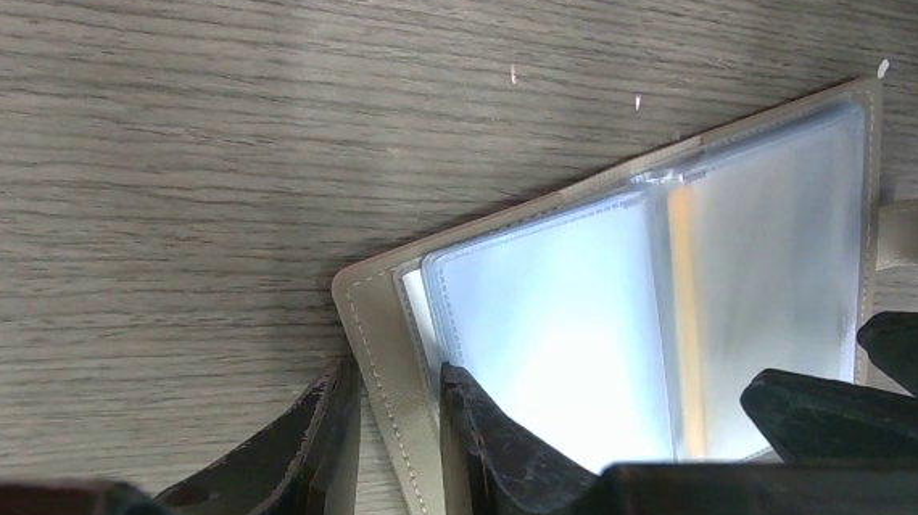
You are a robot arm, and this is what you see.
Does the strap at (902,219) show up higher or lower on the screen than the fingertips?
higher
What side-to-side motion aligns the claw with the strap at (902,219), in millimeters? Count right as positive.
150
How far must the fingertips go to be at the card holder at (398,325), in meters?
0.013
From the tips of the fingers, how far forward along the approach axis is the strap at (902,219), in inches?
2.2
